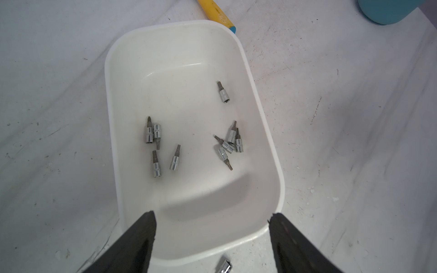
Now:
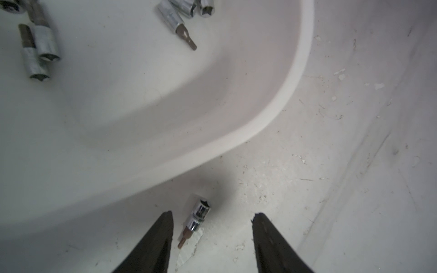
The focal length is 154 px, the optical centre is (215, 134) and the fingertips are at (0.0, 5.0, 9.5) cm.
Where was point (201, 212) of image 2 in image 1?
[226, 270]
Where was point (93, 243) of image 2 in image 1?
out of view
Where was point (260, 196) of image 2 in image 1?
[262, 263]
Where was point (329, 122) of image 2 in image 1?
[306, 219]
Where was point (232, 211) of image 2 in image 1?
[244, 272]
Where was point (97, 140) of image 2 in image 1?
[173, 213]
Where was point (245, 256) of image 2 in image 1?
out of view
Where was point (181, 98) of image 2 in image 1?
[221, 195]
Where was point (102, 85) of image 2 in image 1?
[182, 183]
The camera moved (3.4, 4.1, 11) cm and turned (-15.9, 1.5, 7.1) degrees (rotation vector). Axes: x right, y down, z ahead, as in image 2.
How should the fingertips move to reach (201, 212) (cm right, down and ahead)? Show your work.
In image 1: (226, 270)
Lens distortion: small
Corrected for the turn = (226, 270) rotated by (15.9, -1.5, -7.1) degrees = (232, 206)
Parallax in x = 232 - 201 = 31 px
Pixels from centre = 232 - 215 = 17 px
Depth = (focal length × move right - pixels from centre × move ahead) / parallax = (154 × 3.4 - 17 × 11) / 31 = (523.6 - 187) / 31 = 336.6 / 31 = 10.9 cm
Right of the camera ≈ -1.0 cm
Down from the camera ≈ 5.2 cm
From the fingertips = (right, down, depth) - fingertips = (-1.0, 5.2, 10.9) - (0.0, 5.0, 9.5) = (-1.0, 0.2, 1.4) cm
Is that point where the fingertips would close? maybe
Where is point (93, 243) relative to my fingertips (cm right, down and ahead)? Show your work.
In image 1: out of view, so can't triangulate
Depth ≈ 11.6 cm
Right of the camera ≈ -9.2 cm
Down from the camera ≈ 7.8 cm
From the fingertips = (right, down, depth) - fingertips = (-9.2, 7.8, 11.6) - (0.0, 5.0, 9.5) = (-9.2, 2.8, 2.1) cm
Is that point where the fingertips would close? no
